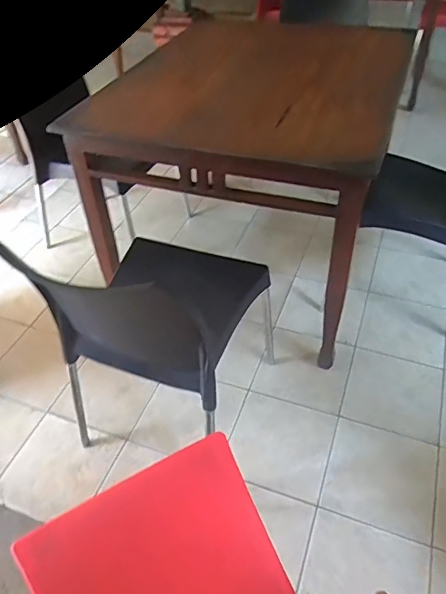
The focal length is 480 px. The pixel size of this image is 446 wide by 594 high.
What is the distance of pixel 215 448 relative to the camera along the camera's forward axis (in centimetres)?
94.0

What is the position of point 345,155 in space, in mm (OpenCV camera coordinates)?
(277, -318, 1076)

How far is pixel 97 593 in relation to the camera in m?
0.760

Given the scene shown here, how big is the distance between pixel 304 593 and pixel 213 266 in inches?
33.59

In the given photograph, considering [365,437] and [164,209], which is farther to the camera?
[164,209]

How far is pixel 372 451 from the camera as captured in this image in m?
1.391

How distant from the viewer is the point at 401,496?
4.289 ft

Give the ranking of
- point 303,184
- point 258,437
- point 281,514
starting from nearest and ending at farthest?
point 303,184 < point 281,514 < point 258,437

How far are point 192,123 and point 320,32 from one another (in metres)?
0.762

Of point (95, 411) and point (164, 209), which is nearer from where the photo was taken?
point (95, 411)

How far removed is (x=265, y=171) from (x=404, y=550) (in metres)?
1.021

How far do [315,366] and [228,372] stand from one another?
30.4cm

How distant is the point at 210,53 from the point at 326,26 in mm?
459

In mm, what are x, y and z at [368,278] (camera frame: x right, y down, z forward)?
(580, -76, 1909)

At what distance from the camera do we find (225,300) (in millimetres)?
1318

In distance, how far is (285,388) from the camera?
1.638 m

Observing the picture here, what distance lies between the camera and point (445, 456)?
138.3cm

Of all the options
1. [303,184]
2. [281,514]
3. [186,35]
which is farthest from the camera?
[186,35]

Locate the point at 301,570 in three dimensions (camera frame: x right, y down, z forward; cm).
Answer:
(19.6, 68.0, 119.0)

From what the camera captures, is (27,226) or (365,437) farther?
(27,226)

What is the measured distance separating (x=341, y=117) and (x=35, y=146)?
1141mm

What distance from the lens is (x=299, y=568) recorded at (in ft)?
3.903

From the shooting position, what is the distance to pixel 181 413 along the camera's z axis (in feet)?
4.881
